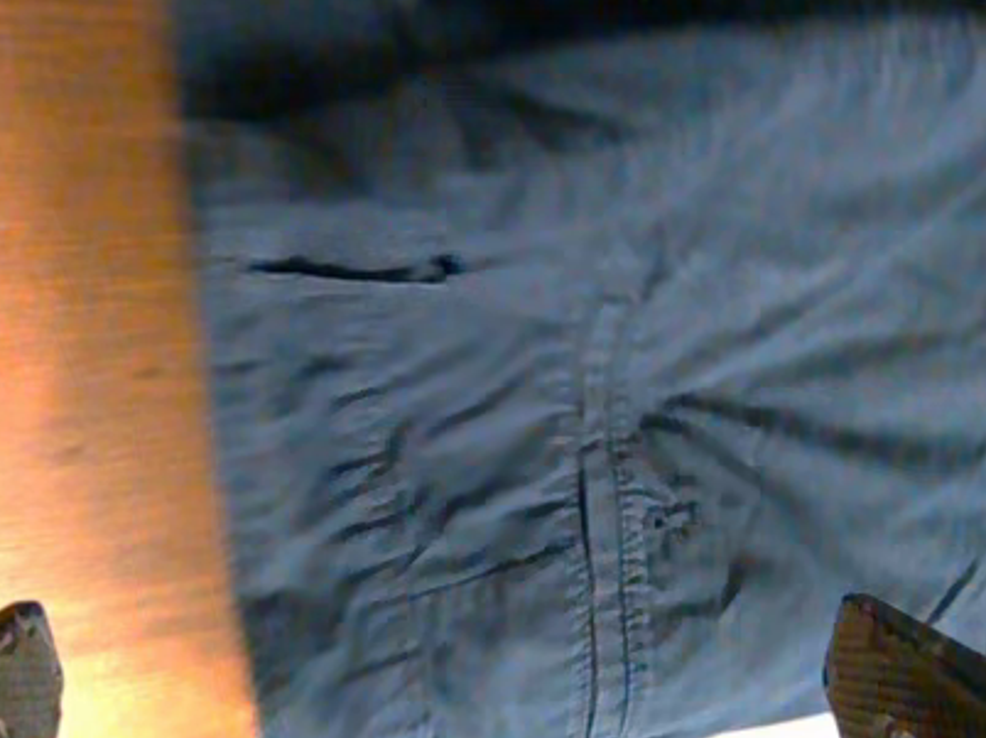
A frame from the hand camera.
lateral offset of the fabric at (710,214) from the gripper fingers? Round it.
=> right: 3 in
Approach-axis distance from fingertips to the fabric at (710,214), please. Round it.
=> 6 in
